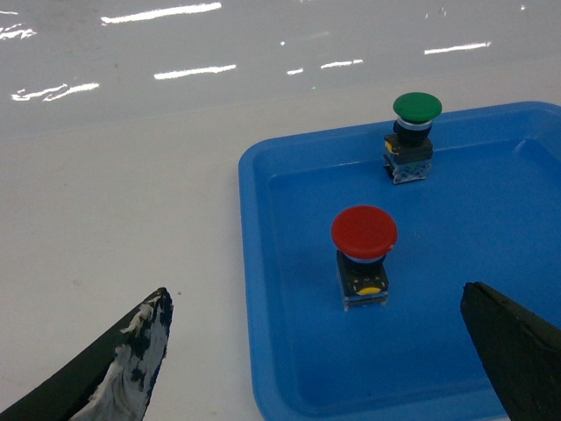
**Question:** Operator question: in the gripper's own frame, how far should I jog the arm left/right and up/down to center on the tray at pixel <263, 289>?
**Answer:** 0.9 inches to the left, then 3.6 inches down.

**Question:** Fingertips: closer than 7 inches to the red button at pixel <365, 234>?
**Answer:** Yes.

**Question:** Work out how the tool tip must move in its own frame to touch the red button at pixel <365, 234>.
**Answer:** 1.5 inches to the right, then 1.6 inches down, then 3.8 inches forward.

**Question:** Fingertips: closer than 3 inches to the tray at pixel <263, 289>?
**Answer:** No.

